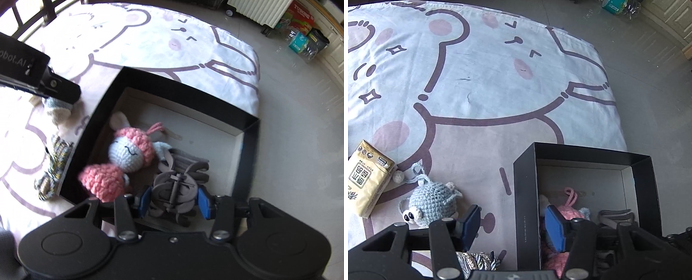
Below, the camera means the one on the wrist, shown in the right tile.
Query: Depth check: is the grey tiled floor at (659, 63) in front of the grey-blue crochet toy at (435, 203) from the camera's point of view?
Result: No.
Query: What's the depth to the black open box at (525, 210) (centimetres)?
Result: Approximately 22.9 centimetres.
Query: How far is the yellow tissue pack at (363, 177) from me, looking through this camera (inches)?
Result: The depth is 7.4 inches.
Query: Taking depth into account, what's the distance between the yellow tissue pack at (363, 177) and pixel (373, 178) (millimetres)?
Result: Close to 13 millimetres.
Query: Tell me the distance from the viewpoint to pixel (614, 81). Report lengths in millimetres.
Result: The depth is 781 millimetres.
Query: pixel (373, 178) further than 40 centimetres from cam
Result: No.
